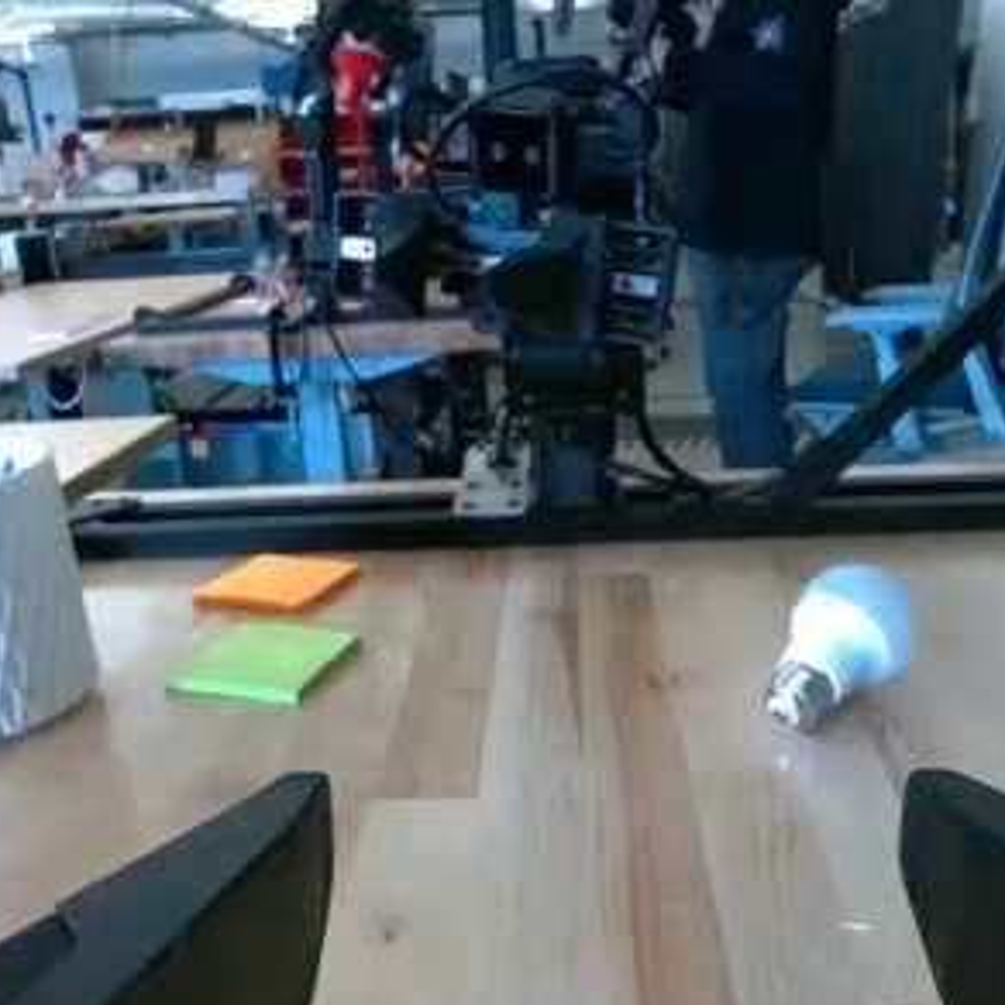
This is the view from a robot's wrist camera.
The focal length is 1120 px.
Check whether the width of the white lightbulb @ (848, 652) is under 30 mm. No
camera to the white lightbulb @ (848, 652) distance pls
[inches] Approx. 19.3 in
